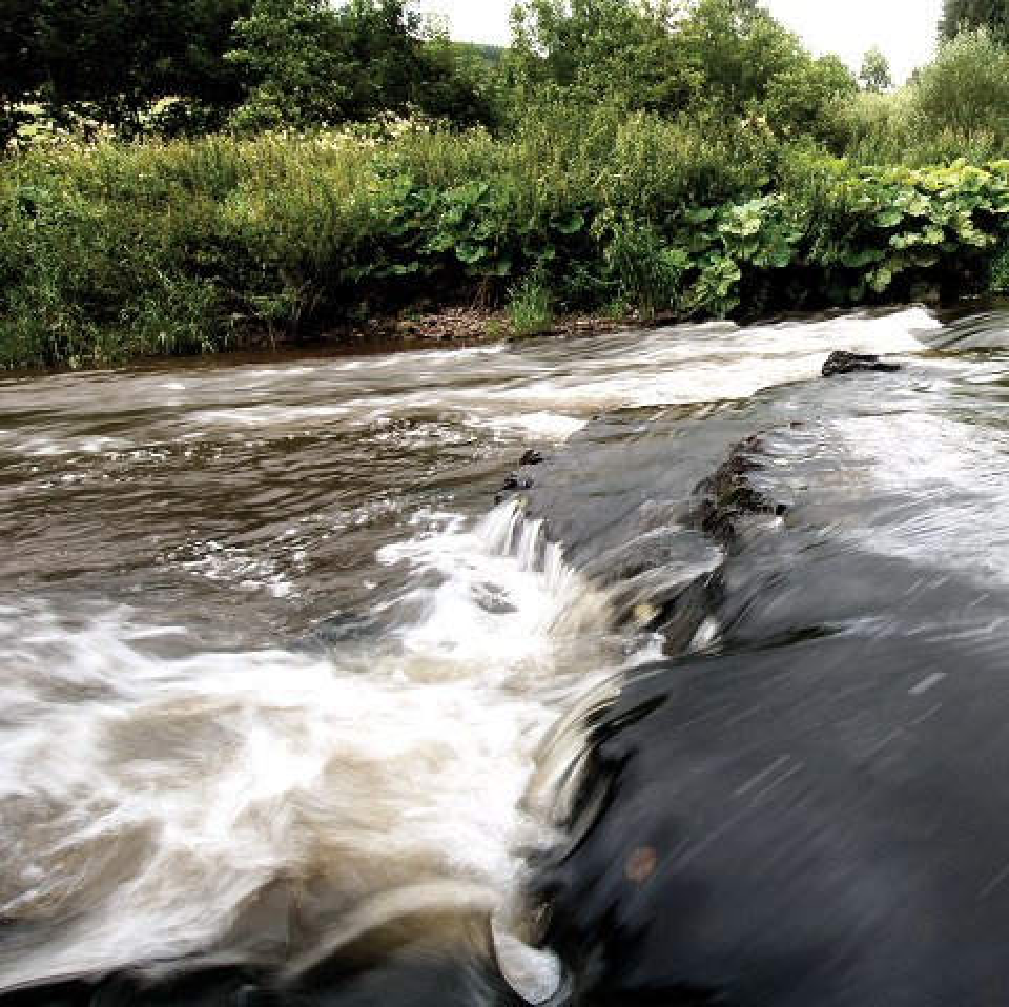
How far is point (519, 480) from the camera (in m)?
3.914
